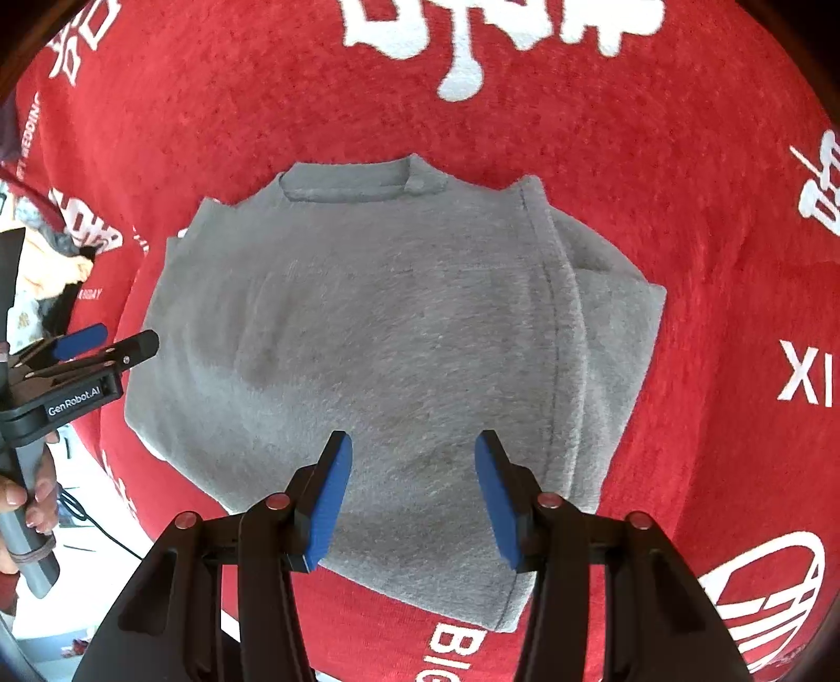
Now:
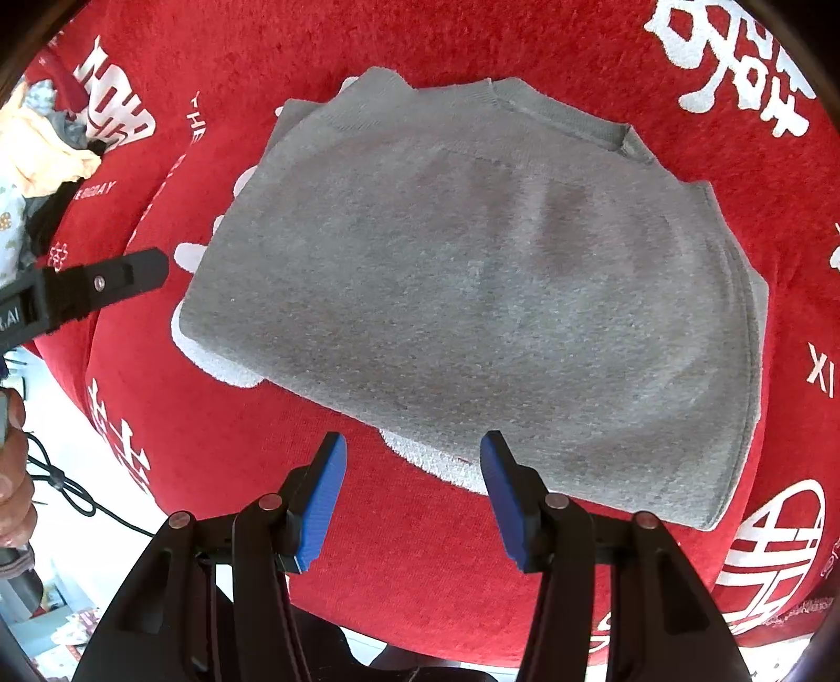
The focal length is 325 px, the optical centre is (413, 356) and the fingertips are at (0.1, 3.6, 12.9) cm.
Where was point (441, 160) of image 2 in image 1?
[224, 290]
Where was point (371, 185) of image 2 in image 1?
[190, 322]
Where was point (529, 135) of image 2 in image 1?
[298, 228]
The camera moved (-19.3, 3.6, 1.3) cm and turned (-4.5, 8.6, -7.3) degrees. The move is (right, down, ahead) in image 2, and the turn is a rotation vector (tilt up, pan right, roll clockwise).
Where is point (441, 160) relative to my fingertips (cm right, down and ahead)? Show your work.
Match in image 1: (224, 290)
Lens distortion: too large to triangulate
Depth ≈ 18.8 cm
Right of the camera ≈ 1.9 cm
Down from the camera ≈ -13.1 cm
From the fingertips = (right, down, depth) - fingertips = (1.9, -13.1, 18.8) - (0.1, 3.6, 12.9) = (1.8, -16.7, 5.9) cm
Between the fingers? no
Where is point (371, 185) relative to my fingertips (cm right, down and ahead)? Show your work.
Match in image 1: (190, 322)
Lens distortion: too large to triangulate
Depth ≈ 18.9 cm
Right of the camera ≈ -2.7 cm
Down from the camera ≈ -11.1 cm
From the fingertips = (right, down, depth) - fingertips = (-2.7, -11.1, 18.9) - (0.1, 3.6, 12.9) = (-2.8, -14.7, 6.0) cm
Between the fingers? no
